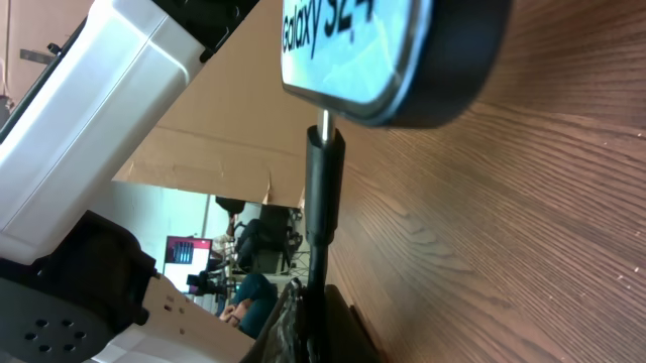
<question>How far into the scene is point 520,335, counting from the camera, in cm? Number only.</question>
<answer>27.2</answer>
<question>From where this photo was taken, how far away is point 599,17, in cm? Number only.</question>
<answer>25.0</answer>
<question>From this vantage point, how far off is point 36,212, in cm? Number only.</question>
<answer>19.7</answer>
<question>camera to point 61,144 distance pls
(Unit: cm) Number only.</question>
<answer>18.7</answer>
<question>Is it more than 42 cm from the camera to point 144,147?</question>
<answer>Yes</answer>
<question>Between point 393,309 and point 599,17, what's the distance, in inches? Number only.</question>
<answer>15.0</answer>
